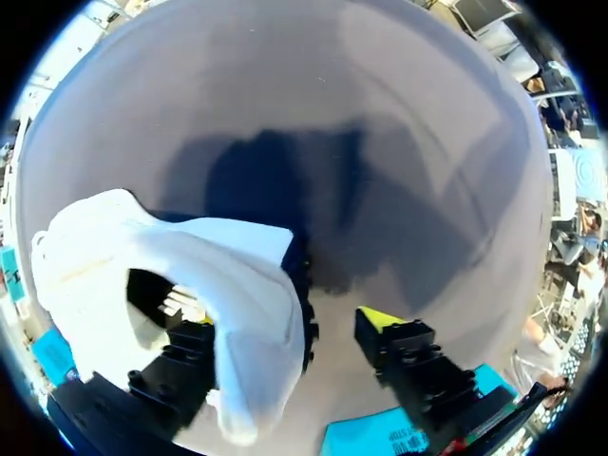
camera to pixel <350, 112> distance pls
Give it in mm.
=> 133 millimetres.
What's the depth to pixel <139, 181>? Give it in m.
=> 0.127 metres.
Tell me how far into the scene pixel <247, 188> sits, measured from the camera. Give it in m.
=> 0.137 metres.
